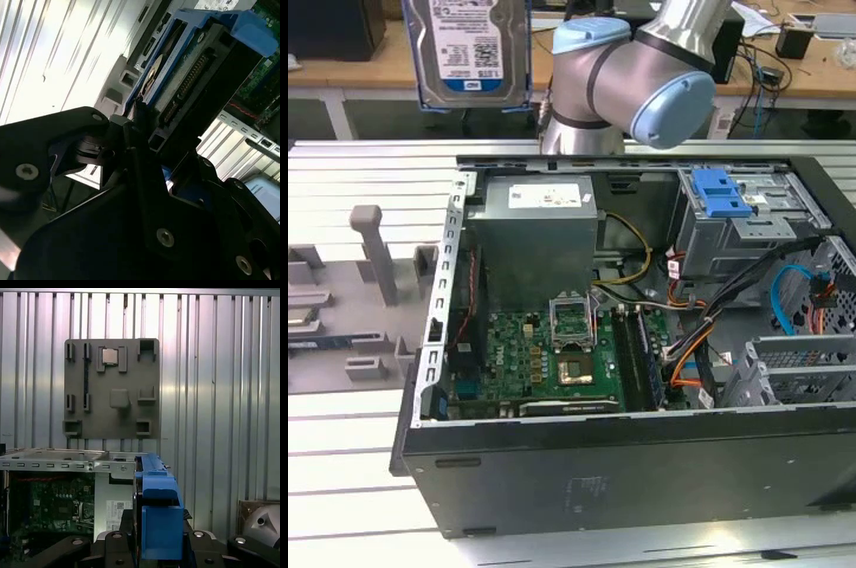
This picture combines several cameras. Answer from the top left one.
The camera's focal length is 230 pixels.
Question: How far into the scene is the disk at pixel 192,70, counting from the camera?
A: 177 mm
B: 114 mm
C: 275 mm
Answer: B

Question: Find the distance between the point at 271,120 and the camera.
A: 927 mm
B: 519 mm
C: 1656 mm
D: 291 mm
Answer: B

Question: If I'm looking through this camera, how far away is the point at 164,211?
A: 18 mm
B: 37 mm
C: 73 mm
D: 145 mm
Answer: C

